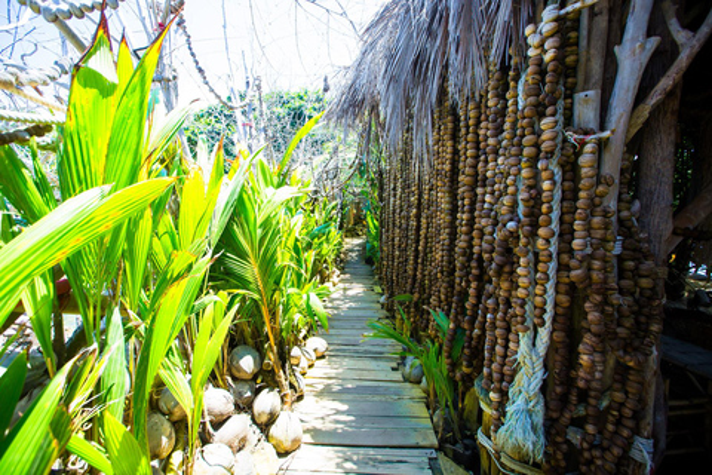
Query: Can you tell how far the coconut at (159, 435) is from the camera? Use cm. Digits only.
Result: 226.1
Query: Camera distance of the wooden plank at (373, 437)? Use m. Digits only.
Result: 3.341
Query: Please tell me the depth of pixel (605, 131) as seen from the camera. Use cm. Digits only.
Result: 206.2
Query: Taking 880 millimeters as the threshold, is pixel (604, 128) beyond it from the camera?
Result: Yes
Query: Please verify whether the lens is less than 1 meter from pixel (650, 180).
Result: No
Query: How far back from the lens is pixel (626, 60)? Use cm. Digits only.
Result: 204.9
